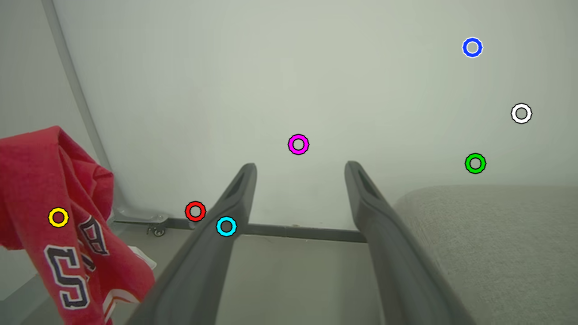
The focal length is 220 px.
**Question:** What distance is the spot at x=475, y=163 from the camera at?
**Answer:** It's about 58.1 cm away.

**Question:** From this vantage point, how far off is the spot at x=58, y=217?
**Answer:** Approximately 19.4 cm.

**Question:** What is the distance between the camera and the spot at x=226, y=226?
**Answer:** Roughly 8.1 cm from the viewpoint.

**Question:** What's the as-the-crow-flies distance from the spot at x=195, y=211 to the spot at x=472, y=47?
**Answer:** It comes to 93.2 cm.

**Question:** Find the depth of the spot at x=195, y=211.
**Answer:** Around 84.3 cm.

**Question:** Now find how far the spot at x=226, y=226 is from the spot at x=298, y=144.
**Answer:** 58.4 cm or so.

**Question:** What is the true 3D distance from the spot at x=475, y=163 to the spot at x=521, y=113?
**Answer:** Close to 14.7 cm.

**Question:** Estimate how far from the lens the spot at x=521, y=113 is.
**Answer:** The camera is 50.2 cm from the spot at x=521, y=113.

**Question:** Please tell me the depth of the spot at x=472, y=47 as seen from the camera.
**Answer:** About 46.6 cm from the camera.

